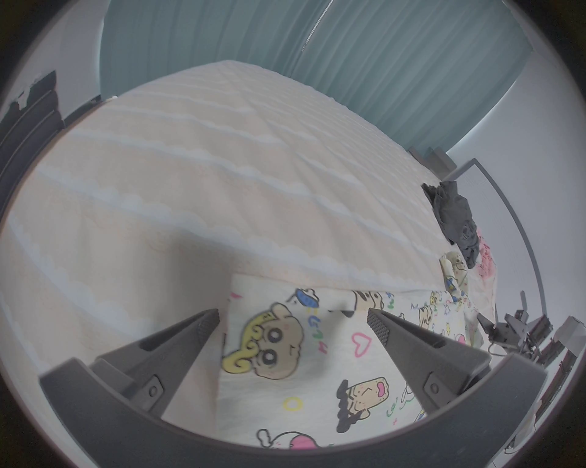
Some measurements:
> Looking at this photo, what's the depth of point (x=358, y=96)?
[A] 48 centimetres
[B] 88 centimetres
[B]
> From the camera, how far is point (x=237, y=309)?
[A] 20 centimetres
[B] 6 centimetres
[C] 9 centimetres
[D] 14 centimetres
[C]
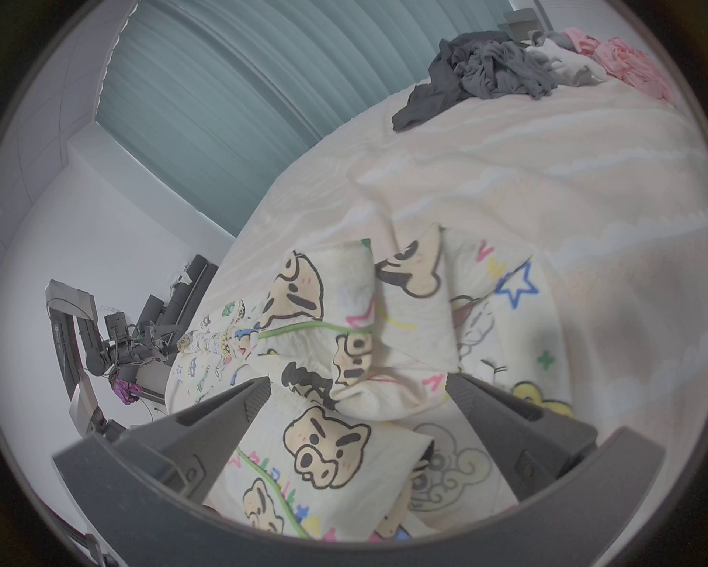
> Looking at this photo, what's the depth of point (x=485, y=189)?
[A] 23 centimetres
[B] 12 centimetres
[B]
> From the camera, how far is point (x=435, y=159)?
[A] 9 centimetres
[B] 17 centimetres
[B]
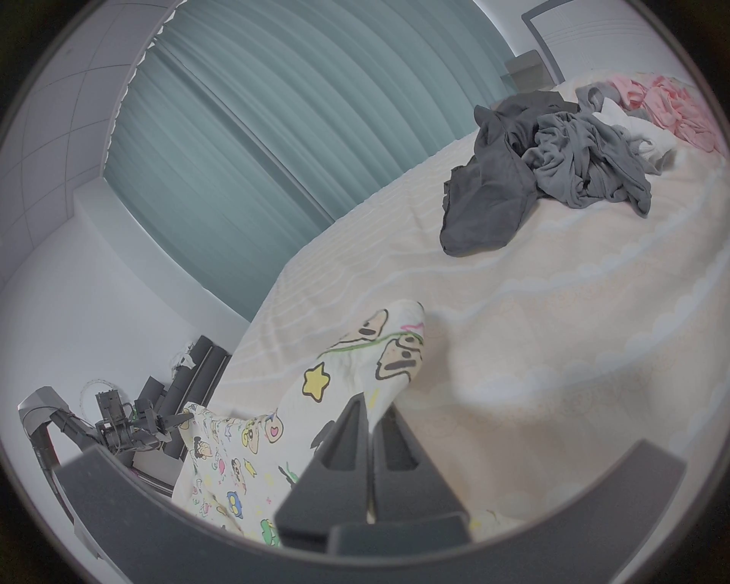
> Looking at this photo, what's the depth of point (x=384, y=275)?
[A] 33 centimetres
[B] 56 centimetres
[A]
> From the camera, how far is point (x=332, y=272)?
[A] 53 centimetres
[B] 30 centimetres
[A]
